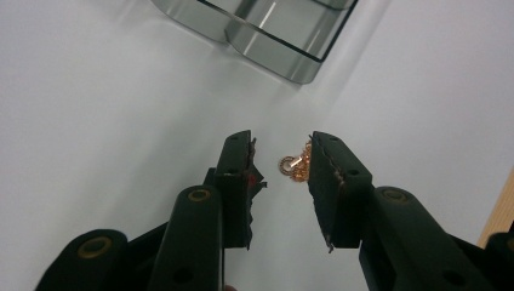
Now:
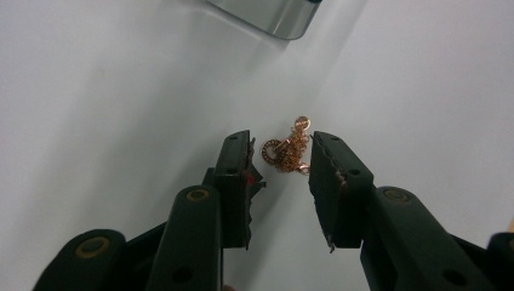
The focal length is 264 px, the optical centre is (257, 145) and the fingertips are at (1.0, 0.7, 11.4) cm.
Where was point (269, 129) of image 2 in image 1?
[285, 148]
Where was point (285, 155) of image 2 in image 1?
[297, 168]
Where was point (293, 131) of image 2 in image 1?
[304, 151]
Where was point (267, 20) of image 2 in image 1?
[286, 69]
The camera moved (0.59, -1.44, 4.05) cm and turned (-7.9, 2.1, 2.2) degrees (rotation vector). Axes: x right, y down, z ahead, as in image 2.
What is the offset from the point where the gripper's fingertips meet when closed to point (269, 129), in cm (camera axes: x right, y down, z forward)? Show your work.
Match in image 1: (285, 148)
Lens distortion: small
With the camera's turn undone = (285, 148) rotated by (7.9, -2.1, -2.2) degrees = (275, 111)
Parallax in y = 111 - 129 = -18 px
Pixels from centre = 111 - 145 = -34 px
Depth = (focal length * move down - pixels from centre * move ahead) / parallax = (264 * (-1.44) - (-34) * 4.05) / (-18) = (-380.16 - (-137.7)) / (-18) = -242.46 / (-18) = 13.5 cm
Right of the camera = (x - centre x) * depth / focal length = (269 - 257) * 13.5 / 264 = 0.6 cm
Down from the camera = (y - centre y) * depth / focal length = (129 - 145) * 13.5 / 264 = -0.8 cm
Offset = (right, down, depth) - fingertips = (0.6, -0.8, 13.5) - (1.0, 0.7, 11.4) = (-0.4, -1.5, 2.1) cm
If I closed now, would that point be between the fingertips? no
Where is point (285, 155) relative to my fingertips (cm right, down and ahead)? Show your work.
Match in image 1: (297, 168)
Lens distortion: small
With the camera's turn undone = (297, 168) rotated by (7.9, -2.1, -2.2) degrees = (287, 130)
Parallax in y = 130 - 155 = -25 px
Pixels from centre = 130 - 145 = -15 px
Depth = (focal length * move down - pixels from centre * move ahead) / parallax = (264 * (-1.44) - (-15) * 4.05) / (-25) = (-380.16 - (-60.75)) / (-25) = -319.41 / (-25) = 12.8 cm
Right of the camera = (x - centre x) * depth / focal length = (285 - 257) * 12.8 / 264 = 1.4 cm
Down from the camera = (y - centre y) * depth / focal length = (155 - 145) * 12.8 / 264 = 0.5 cm
Offset = (right, down, depth) - fingertips = (1.4, 0.5, 12.8) - (1.0, 0.7, 11.4) = (0.4, -0.2, 1.4) cm
If I closed now, would that point be between the fingertips? maybe
